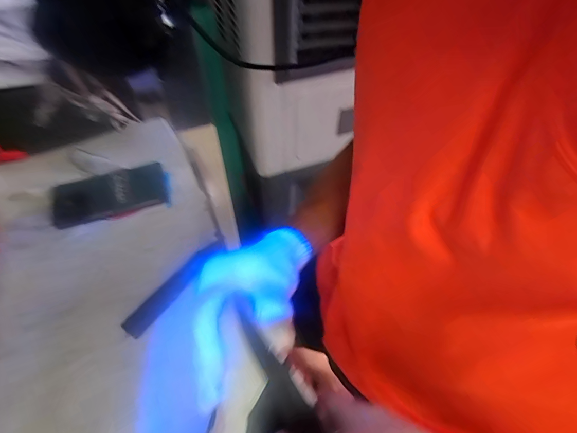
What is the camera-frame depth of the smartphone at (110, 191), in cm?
49.1
